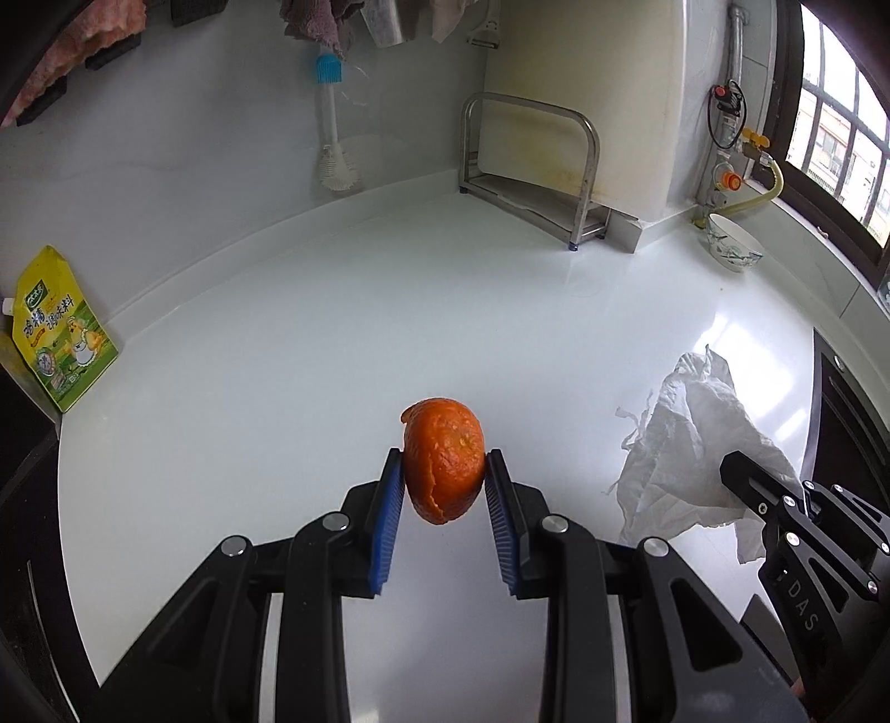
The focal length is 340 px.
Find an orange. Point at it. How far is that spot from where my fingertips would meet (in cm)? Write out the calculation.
Where the fingertips would meet: pixel (444, 462), depth ≈ 13.1 cm
Orange: pixel (443, 460), depth ≈ 10.6 cm
Forward = object depth − fingertip depth = 10.6 − 13.1 = -2.5 cm
Right of the fingertips ≈ 0.0 cm
Down from the fingertips ≈ -0.7 cm
Total distance = √(forward² + right² + down²) = √((-2.5)² + 0.0² + (-0.7)²) = 2.6 cm
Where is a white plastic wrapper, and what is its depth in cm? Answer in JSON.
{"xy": [668, 485], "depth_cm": 13.1}
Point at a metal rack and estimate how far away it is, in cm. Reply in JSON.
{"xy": [573, 219], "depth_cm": 37.0}
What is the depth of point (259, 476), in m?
0.199
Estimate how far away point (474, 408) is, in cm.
23.6
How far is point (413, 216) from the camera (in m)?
0.420
